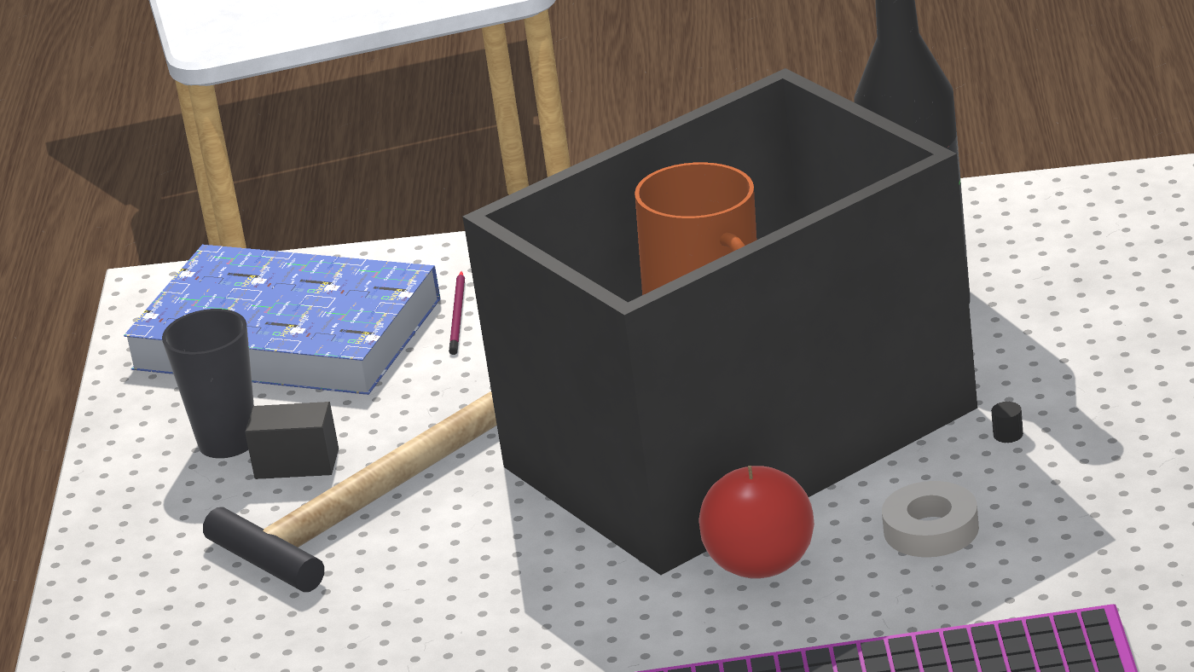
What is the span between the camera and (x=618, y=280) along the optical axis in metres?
2.767

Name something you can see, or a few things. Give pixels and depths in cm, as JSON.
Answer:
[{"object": "cap", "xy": [1007, 422], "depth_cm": 271.8}]

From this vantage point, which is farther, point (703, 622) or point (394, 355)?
point (394, 355)

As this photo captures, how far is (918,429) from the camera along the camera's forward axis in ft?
8.997

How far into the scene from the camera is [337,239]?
4.589 meters

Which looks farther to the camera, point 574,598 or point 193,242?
point 193,242

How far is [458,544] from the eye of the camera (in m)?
2.703

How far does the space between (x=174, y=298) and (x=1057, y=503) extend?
2.539ft

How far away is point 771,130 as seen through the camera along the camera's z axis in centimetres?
280.3

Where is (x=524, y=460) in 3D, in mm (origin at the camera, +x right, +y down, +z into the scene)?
(-54, 93, 2749)

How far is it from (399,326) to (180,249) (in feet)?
5.628

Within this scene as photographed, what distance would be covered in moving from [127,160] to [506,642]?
235.5cm

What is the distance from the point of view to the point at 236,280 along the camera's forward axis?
3010 millimetres

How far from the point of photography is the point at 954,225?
8.808 ft

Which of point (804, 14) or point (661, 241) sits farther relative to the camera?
point (804, 14)

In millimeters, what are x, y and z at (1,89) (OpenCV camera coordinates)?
(-820, -340, 5064)

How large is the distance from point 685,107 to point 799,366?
84.78 inches

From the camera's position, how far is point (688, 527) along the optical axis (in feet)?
8.651
